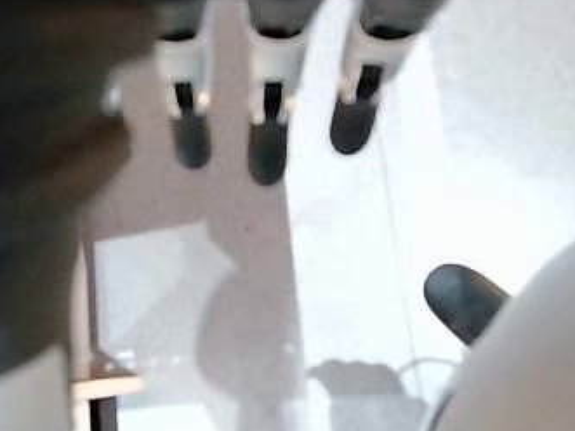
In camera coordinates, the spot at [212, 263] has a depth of 64.2 centimetres.
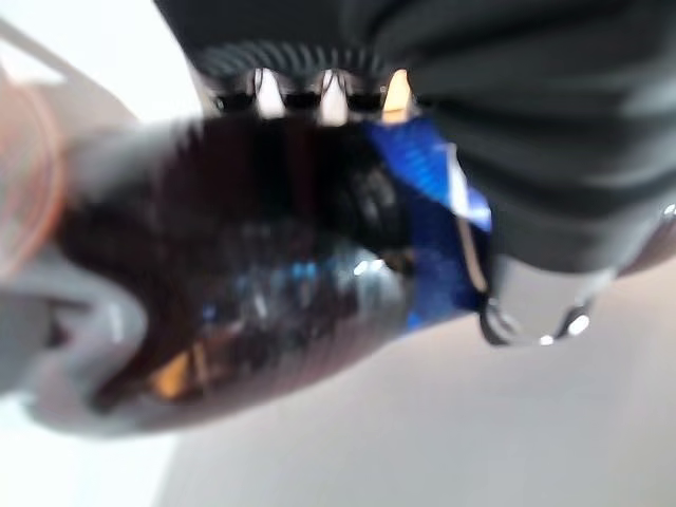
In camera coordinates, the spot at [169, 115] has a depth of 9.0 centimetres.
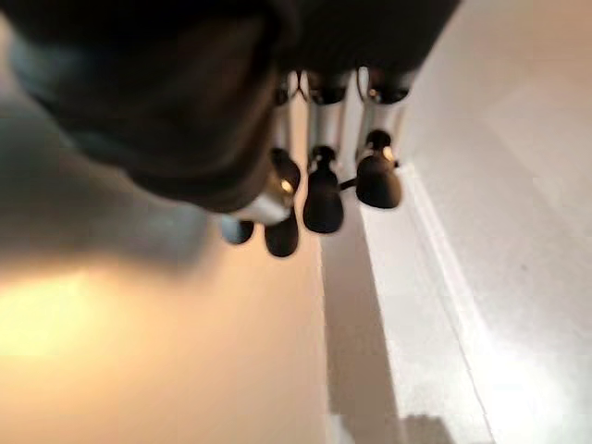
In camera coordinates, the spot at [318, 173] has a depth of 14.9 centimetres.
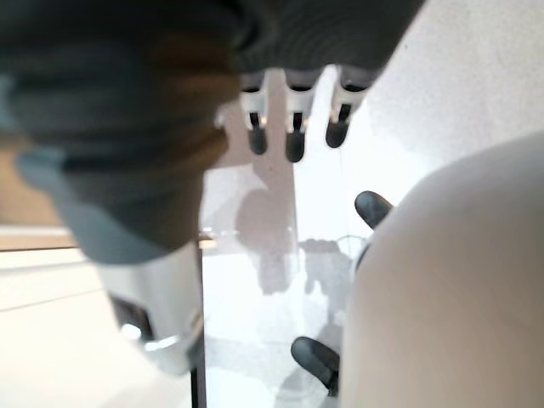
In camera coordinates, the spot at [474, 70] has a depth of 53.7 centimetres.
